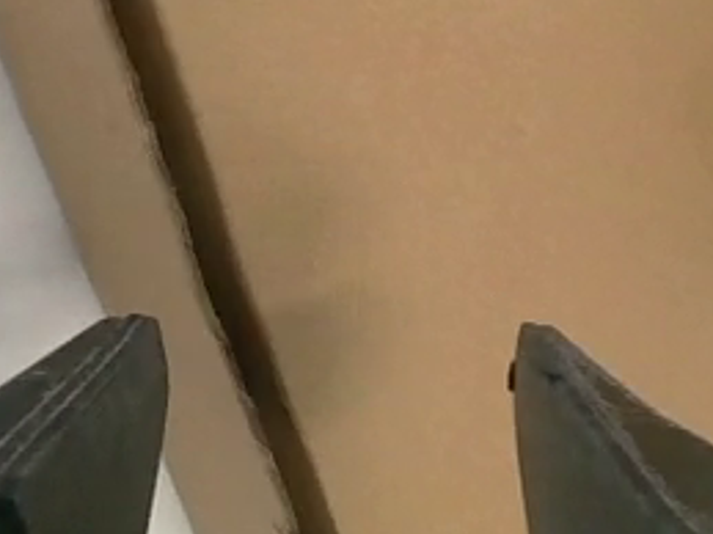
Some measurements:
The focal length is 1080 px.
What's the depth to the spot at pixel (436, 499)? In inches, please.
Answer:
Around 8.3 in.
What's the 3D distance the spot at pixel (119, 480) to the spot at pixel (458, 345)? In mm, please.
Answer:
Roughly 92 mm in a straight line.
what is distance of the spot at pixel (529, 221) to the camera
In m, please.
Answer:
It's roughly 0.216 m from the lens.
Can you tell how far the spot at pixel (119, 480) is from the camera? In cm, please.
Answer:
Close to 13.0 cm.
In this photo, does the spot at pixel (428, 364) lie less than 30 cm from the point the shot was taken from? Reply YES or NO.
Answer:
YES
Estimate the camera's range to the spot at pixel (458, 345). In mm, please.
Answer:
The depth is 208 mm.
